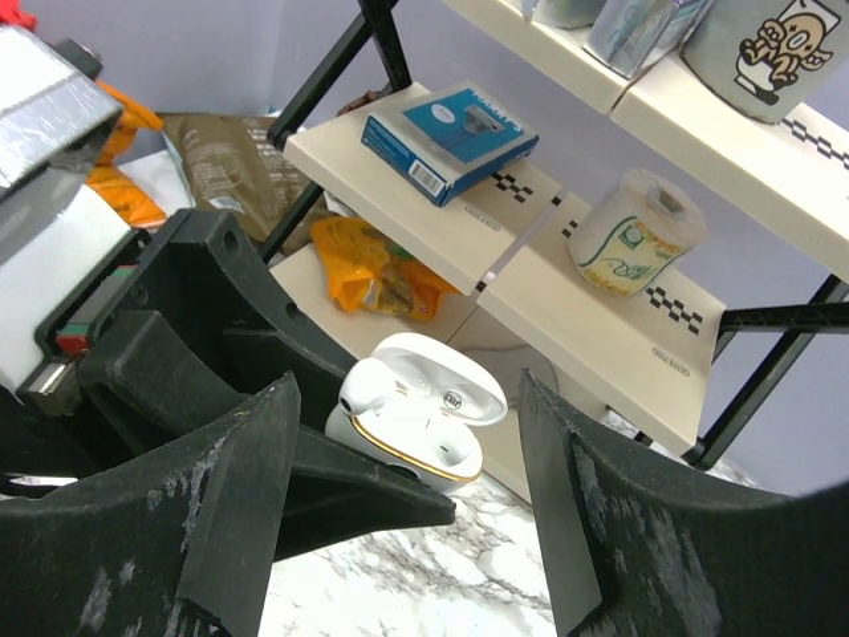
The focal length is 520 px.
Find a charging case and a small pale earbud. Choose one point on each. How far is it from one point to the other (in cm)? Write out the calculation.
Charging case: pixel (417, 431), depth ≈ 17.5 cm
Small pale earbud: pixel (369, 385), depth ≈ 16.9 cm
Gap across the image ≈ 2.2 cm
Depth gap = 17.5 − 16.9 = 0.6 cm
Straight-line distance = √(gap across the image² + depth gap²) = √(2.2² + 0.6²) = 2.3 cm
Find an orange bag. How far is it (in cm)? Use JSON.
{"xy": [128, 199], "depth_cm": 63.8}
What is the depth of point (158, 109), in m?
0.739
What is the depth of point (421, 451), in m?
0.171
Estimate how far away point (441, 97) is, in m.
0.596
